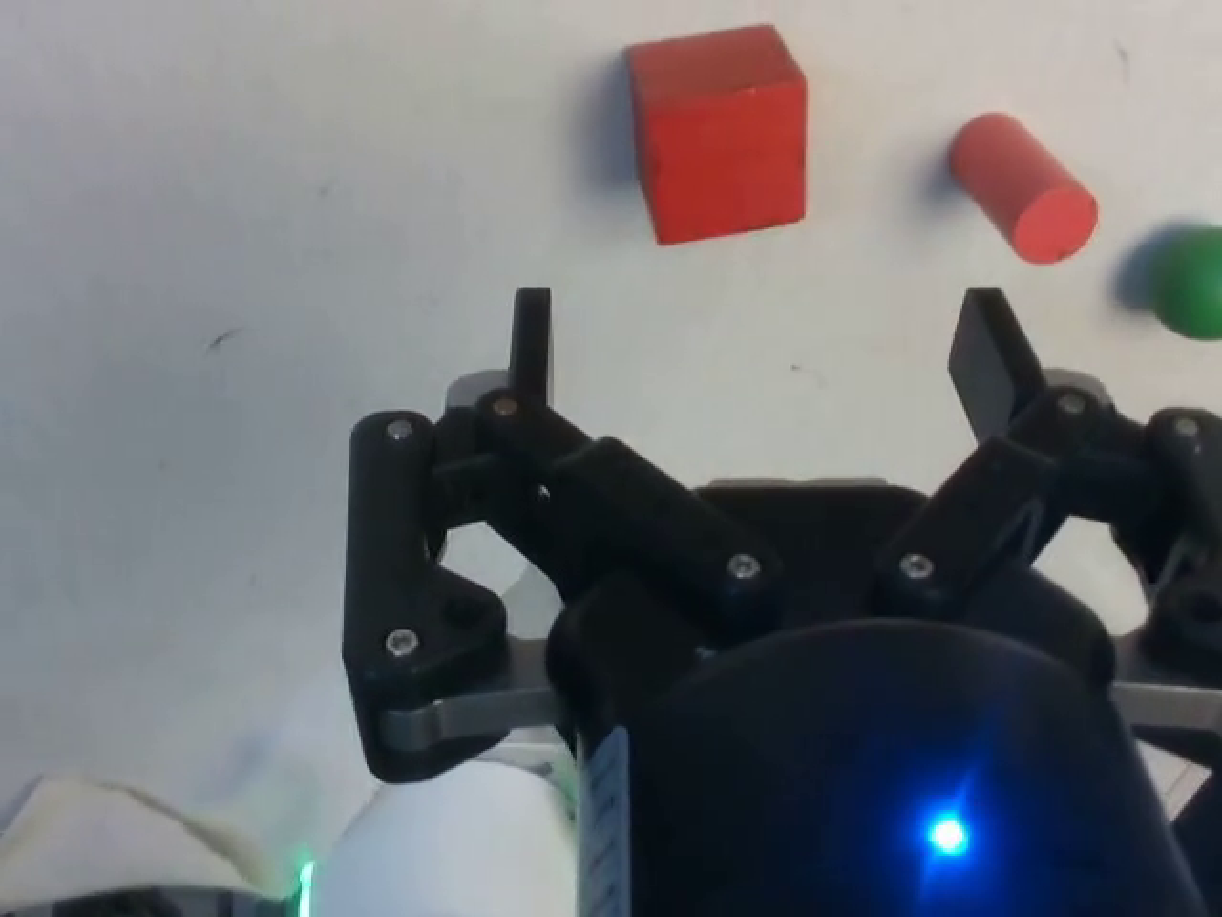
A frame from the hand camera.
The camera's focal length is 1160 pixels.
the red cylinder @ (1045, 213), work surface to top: 61 millimeters
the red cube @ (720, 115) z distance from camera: 354 millimeters
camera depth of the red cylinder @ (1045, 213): 376 millimeters
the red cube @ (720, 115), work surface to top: 50 millimeters
